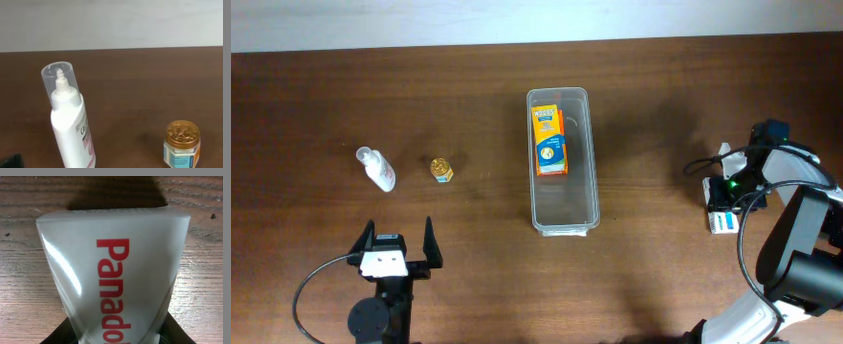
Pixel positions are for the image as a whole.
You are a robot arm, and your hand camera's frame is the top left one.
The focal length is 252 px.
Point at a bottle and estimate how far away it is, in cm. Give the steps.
Pixel: (73, 133)
Endpoints: (51, 126), (87, 119)
Apparent span = sqrt((87 - 51)^2 + (126 - 119)^2) = 37 px
True span ≈ 3.4 cm
Depth = focal length * true span / apparent span = 252 * 3.4 / 37 = 23.2 cm
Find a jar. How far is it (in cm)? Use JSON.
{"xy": [181, 146], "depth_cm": 27.8}
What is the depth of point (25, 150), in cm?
34.1
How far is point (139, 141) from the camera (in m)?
0.348
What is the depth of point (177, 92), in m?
0.451
